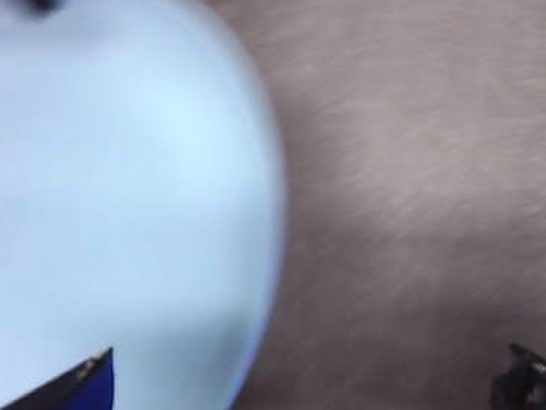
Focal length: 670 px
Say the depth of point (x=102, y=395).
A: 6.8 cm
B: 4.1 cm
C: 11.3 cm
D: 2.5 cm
C
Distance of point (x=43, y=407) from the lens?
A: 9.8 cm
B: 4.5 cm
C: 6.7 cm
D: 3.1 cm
A
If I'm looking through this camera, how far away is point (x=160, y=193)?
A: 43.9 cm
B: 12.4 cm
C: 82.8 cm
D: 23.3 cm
D
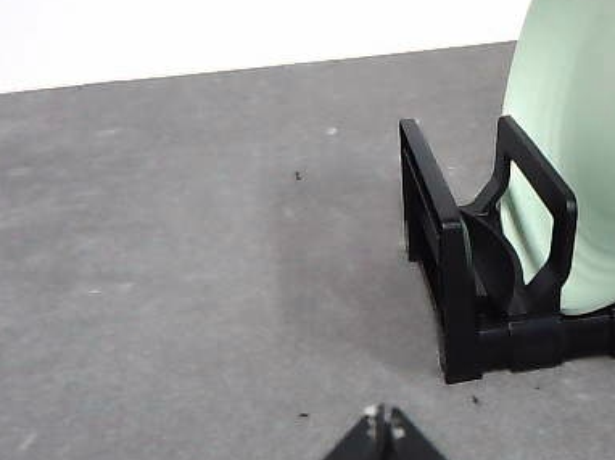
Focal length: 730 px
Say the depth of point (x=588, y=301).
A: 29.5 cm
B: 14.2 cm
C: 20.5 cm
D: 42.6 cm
A
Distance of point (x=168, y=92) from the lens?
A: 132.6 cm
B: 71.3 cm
B
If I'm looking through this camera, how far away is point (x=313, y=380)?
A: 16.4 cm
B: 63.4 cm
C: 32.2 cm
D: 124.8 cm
C
